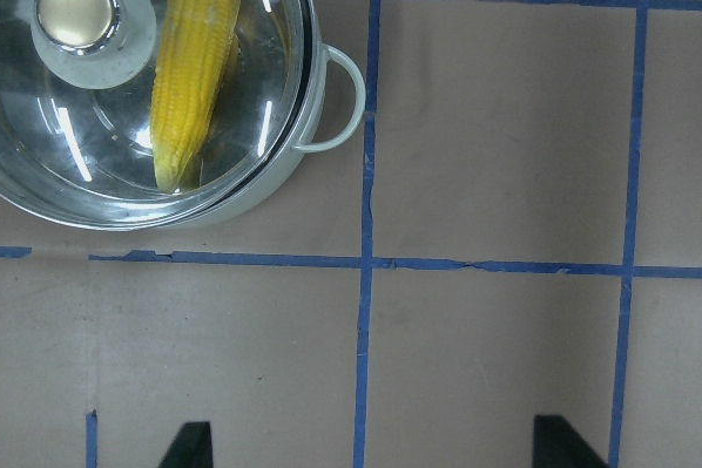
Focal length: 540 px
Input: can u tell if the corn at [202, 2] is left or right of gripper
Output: The answer is left.
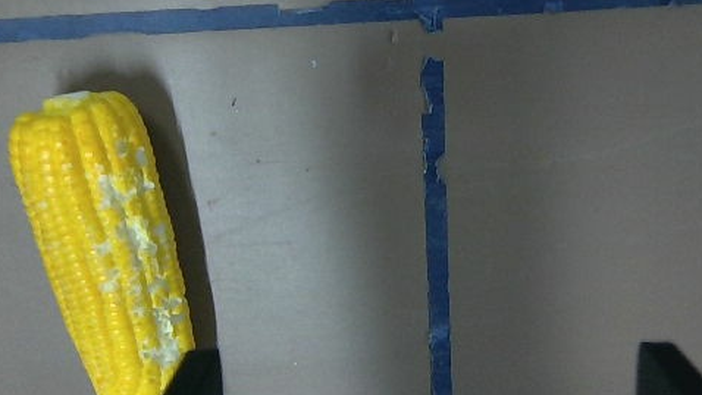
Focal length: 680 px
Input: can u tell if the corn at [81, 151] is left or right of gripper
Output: The answer is left.
